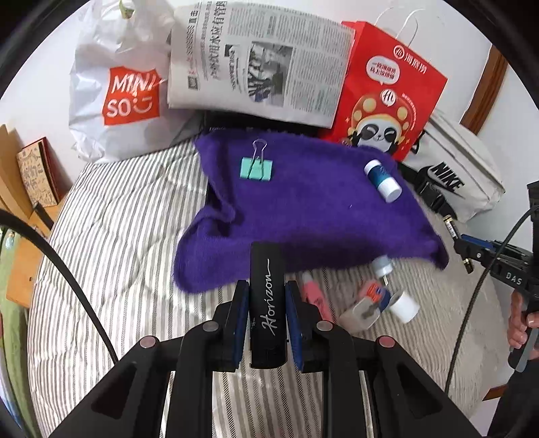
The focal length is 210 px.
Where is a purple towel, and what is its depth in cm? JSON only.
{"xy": [319, 206], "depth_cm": 26.9}
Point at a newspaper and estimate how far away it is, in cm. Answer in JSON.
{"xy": [278, 63], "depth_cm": 22.5}
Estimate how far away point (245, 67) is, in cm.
22.0
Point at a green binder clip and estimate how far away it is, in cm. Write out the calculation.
Location: (255, 167)
Edge pixels: (244, 157), (272, 161)
Size in pixels = sqrt((272 - 244)^2 + (161 - 157)^2) = 28 px
True size: about 3.9 cm
Distance from the camera = focal length * true size / size in pixels = 210 * 3.9 / 28 = 29.2 cm
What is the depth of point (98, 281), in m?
0.163
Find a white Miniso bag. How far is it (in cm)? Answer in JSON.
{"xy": [120, 116], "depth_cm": 19.2}
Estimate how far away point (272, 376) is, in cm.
14.9
